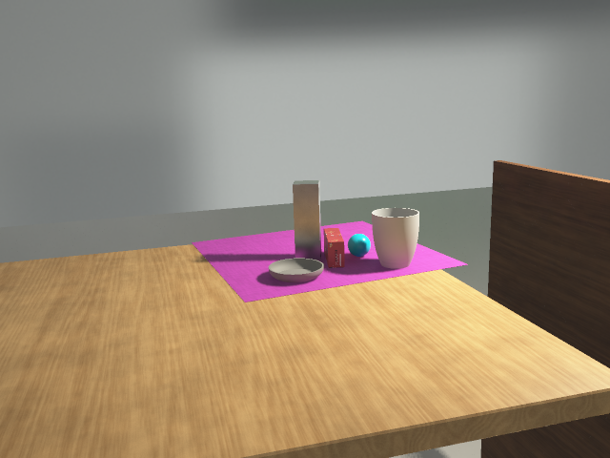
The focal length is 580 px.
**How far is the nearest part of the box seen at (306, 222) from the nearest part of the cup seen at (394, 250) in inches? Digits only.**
3.8

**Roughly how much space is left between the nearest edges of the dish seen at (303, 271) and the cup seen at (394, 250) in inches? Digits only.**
4.0

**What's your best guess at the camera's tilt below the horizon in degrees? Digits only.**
13

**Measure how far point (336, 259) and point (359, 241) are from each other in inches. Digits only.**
2.7

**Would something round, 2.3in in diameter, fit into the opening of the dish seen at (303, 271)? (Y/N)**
Y

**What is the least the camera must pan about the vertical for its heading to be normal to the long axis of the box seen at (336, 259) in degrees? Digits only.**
88

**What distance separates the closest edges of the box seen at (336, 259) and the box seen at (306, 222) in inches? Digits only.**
0.2

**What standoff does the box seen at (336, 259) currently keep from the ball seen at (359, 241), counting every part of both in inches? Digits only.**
0.5

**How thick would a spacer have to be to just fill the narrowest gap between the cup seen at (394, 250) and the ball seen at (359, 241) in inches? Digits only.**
1.1

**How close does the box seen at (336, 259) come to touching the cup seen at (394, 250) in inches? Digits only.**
2.0

